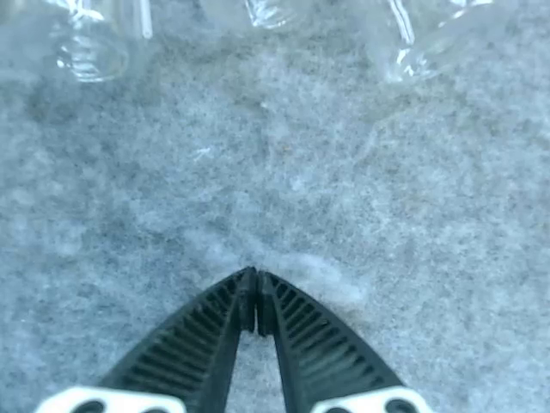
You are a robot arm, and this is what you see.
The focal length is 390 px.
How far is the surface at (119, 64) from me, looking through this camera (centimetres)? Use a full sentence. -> In this image, the depth of the surface at (119, 64) is roughly 14.2 centimetres.
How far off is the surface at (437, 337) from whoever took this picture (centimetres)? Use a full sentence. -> Along the camera's viewing axis, the surface at (437, 337) is 13.2 centimetres out.
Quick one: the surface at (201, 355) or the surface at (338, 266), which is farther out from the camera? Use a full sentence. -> Given the surface at (338, 266) and the surface at (201, 355), the farther one from the lens is the surface at (338, 266).
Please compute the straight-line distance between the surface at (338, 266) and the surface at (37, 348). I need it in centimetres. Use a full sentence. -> distance from the surface at (338, 266) to the surface at (37, 348) is roughly 10.3 centimetres
